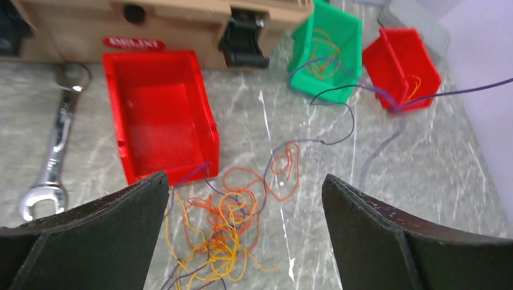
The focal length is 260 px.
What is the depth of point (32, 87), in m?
0.360
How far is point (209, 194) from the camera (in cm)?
39.9
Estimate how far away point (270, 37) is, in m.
0.389
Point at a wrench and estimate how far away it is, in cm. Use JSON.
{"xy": [54, 157], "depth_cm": 34.2}
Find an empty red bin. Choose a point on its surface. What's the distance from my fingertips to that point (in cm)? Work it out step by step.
Where the fingertips would meet: pixel (245, 177), depth ≈ 14.9 cm
Empty red bin: pixel (157, 121), depth ≈ 40.4 cm
Forward = object depth - fingertip depth = 40.4 - 14.9 = 25.5 cm
Right of the fingertips ≈ -14.6 cm
Down from the fingertips ≈ -5.7 cm
Distance = √(forward² + right² + down²) = √(25.5² + (-14.6)² + (-5.7)²) = 29.9 cm
